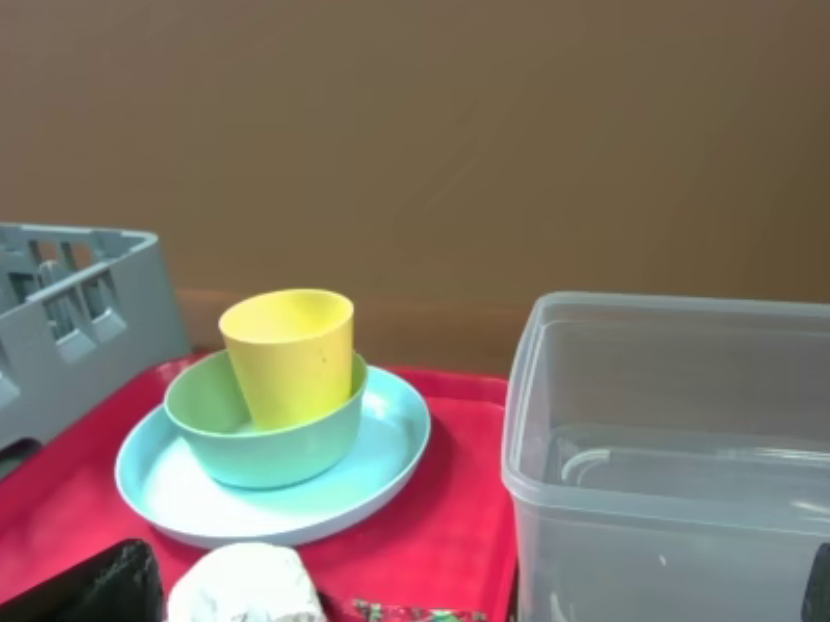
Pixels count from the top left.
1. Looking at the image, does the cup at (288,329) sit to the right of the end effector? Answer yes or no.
No.
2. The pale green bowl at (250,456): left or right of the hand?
Left.
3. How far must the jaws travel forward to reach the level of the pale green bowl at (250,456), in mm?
Roughly 227mm.
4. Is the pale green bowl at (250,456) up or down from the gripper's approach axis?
Down.
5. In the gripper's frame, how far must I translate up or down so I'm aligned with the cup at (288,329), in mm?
95mm down.
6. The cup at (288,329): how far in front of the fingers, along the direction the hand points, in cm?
Roughly 28.7cm.
